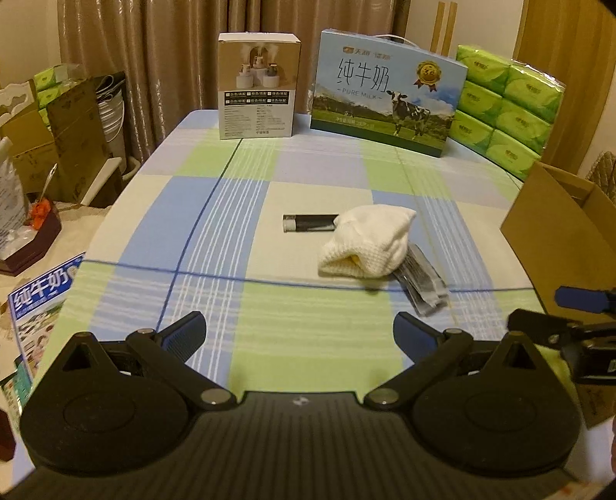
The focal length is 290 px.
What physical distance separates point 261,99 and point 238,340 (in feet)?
1.28

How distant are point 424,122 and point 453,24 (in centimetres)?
60.5

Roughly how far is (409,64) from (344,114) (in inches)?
6.43

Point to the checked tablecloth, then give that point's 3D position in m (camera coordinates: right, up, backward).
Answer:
[308, 173], at (0.012, 0.107, -0.425)

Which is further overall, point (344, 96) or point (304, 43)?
point (304, 43)

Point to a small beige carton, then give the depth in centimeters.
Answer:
(256, 87), 42.7 centimeters

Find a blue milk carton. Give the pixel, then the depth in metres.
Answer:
(385, 96), 0.468 metres

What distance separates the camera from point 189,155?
43.7cm

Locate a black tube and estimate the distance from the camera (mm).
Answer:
[308, 223], 334 mm

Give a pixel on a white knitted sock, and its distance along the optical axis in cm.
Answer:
(366,242), 26.2 cm

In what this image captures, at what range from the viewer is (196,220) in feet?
1.09

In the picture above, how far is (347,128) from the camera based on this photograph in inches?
20.80

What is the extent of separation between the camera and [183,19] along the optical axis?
0.98 meters

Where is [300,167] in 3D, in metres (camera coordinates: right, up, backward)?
(-0.001, 0.120, -0.437)

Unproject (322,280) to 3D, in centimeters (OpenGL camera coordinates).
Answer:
(2.2, -3.6, -28.9)

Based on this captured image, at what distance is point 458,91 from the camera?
419mm

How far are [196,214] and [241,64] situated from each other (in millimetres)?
260

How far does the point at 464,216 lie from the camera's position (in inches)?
15.46

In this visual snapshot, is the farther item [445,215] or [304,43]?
[304,43]

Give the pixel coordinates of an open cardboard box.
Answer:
(558, 239)

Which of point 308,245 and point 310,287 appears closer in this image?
point 310,287

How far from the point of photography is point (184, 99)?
129.6 cm

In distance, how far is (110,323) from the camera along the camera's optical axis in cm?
22.4
